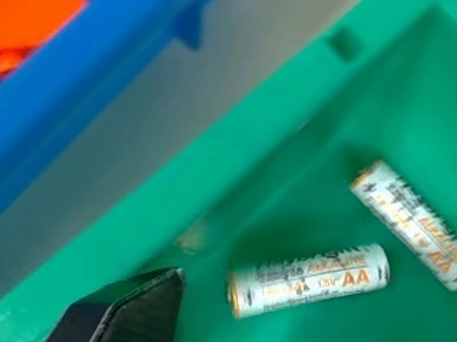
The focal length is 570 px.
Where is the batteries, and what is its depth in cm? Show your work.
Pixel: (311, 281)
Opposite edges: (228, 296), (389, 263)
Size in the image = sqrt((389 - 228)^2 + (296 - 263)^2) = 164 px
Actual size ≈ 5.7 cm
Depth = focal length * actual size / size in the image = 570 * 5.7 / 164 = 19.8 cm
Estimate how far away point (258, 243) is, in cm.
19.4
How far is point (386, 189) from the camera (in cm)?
19.5
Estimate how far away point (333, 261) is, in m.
0.19
